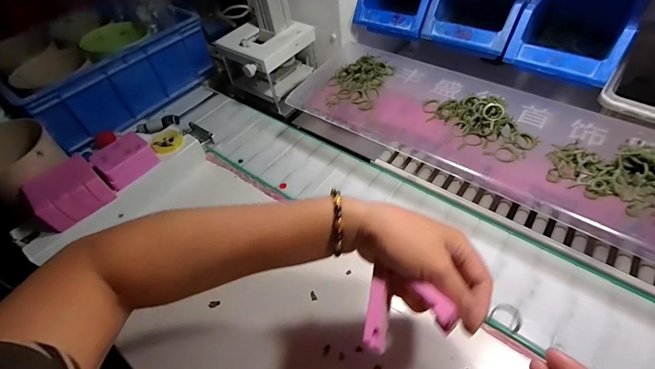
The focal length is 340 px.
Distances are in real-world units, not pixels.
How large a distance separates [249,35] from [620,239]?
0.635 metres

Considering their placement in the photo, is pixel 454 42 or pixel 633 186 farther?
pixel 454 42

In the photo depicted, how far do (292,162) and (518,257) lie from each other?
0.335 metres

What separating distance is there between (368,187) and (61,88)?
0.480 m

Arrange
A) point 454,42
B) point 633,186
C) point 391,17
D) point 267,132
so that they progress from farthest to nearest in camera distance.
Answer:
point 267,132 → point 391,17 → point 454,42 → point 633,186

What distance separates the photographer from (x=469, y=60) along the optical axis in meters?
0.673

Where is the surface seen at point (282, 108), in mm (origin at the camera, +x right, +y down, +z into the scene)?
(-82, -139, 613)

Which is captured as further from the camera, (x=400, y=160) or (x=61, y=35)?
(x=61, y=35)

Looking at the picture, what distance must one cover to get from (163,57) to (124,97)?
0.100 metres

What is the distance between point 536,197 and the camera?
43.5 cm

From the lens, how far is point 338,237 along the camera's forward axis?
266 mm

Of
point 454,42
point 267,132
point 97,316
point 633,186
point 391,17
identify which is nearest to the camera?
point 97,316

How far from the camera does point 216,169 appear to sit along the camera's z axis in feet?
1.844

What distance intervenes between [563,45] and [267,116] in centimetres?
48.0

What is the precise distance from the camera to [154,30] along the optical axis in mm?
616

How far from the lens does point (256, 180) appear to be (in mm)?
519

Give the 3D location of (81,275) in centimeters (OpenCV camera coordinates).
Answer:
(-16.6, 6.1, 23.6)

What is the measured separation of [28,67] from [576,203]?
0.826 meters

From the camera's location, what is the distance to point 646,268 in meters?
0.377

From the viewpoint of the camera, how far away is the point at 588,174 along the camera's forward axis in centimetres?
33.4

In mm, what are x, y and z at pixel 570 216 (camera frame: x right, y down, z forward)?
(319, 41, 430)

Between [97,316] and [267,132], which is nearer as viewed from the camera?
[97,316]

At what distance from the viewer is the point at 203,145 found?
55.2 cm
